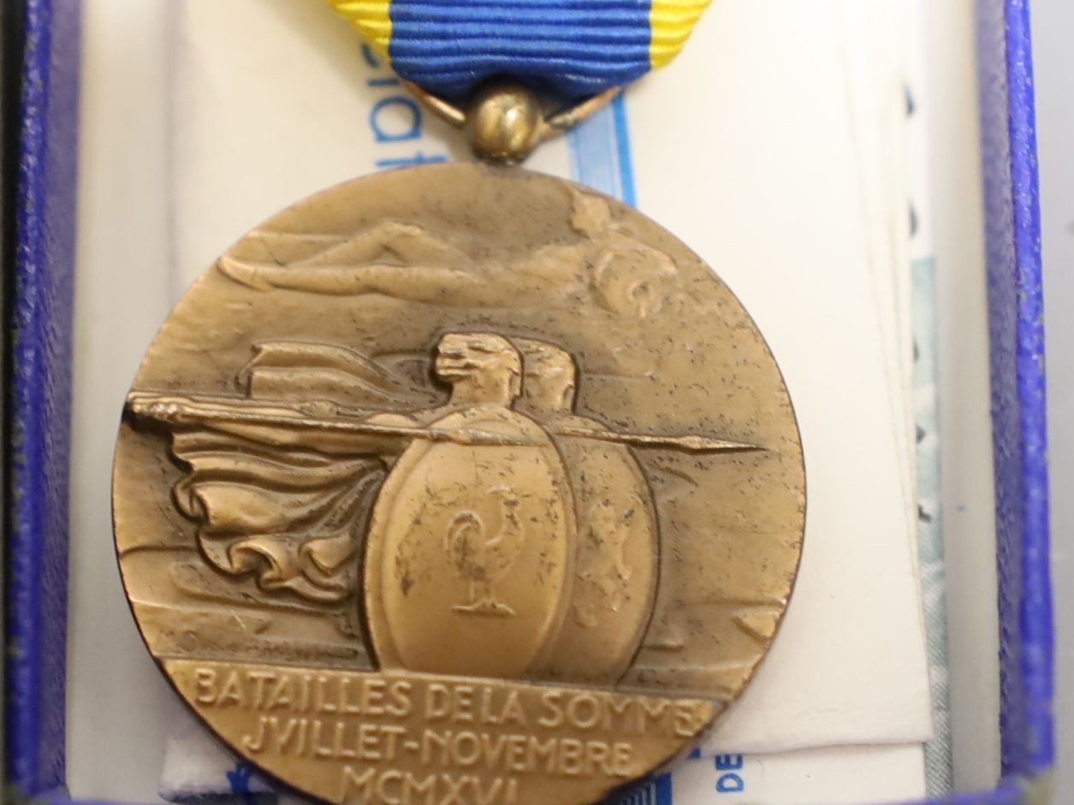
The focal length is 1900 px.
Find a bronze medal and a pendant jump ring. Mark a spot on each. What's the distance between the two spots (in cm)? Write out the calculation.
Bronze medal: pixel (461, 499), depth ~ 8.5 cm
Pendant jump ring: pixel (510, 116), depth ~ 9.2 cm
Difference in the image plane ~ 1.9 cm
Depth difference = 9.2 - 8.5 = 0.7 cm
Distance = sqrt(difference in the image plane**2 + depth difference**2) = sqrt(1.9**2 + 0.7**2) = 2.0 cm
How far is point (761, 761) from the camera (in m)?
0.090
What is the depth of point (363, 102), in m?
0.096
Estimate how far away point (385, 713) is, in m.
0.084
